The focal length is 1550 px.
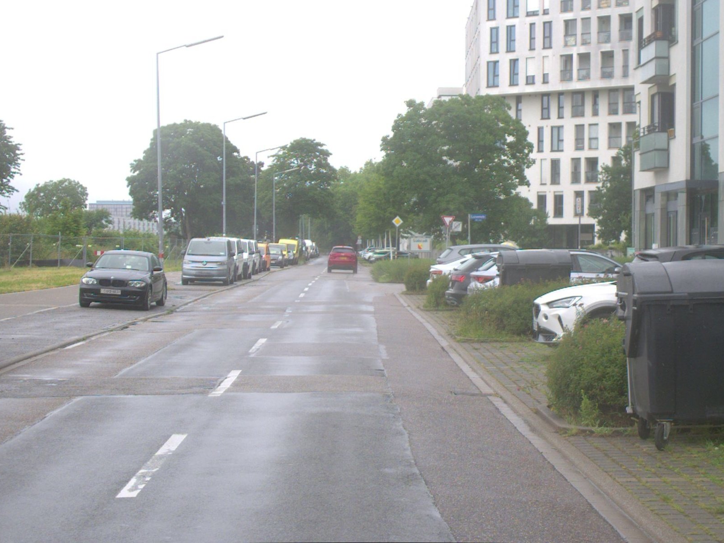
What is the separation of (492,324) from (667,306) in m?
14.3

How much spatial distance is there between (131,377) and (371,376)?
3.03m

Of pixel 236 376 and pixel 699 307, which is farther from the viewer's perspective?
pixel 236 376

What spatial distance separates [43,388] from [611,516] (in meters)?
9.45

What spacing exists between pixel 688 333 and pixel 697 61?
34.7 metres

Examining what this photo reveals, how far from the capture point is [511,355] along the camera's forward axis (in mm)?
24048

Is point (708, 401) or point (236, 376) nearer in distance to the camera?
point (708, 401)

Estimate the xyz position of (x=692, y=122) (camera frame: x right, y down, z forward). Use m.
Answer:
(9.76, -4.37, 45.80)

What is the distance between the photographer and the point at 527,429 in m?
14.9

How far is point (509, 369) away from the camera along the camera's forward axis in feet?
70.6

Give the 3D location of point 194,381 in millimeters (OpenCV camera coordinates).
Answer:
(-2029, 1320, 18798)

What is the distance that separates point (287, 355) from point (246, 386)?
515cm

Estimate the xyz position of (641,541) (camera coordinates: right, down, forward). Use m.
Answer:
(1.61, 1.55, 8.93)

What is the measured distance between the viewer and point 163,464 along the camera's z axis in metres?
11.5

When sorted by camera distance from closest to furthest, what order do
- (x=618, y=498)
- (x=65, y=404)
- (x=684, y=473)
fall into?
1. (x=618, y=498)
2. (x=684, y=473)
3. (x=65, y=404)

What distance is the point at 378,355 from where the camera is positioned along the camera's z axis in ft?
76.8

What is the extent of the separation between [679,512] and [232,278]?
174ft

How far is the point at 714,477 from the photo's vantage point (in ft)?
36.9

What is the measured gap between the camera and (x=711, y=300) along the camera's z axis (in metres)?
11.9

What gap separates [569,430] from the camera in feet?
45.9

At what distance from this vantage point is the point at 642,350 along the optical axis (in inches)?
480

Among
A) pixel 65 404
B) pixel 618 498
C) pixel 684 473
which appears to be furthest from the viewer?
pixel 65 404

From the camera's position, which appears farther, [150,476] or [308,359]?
[308,359]
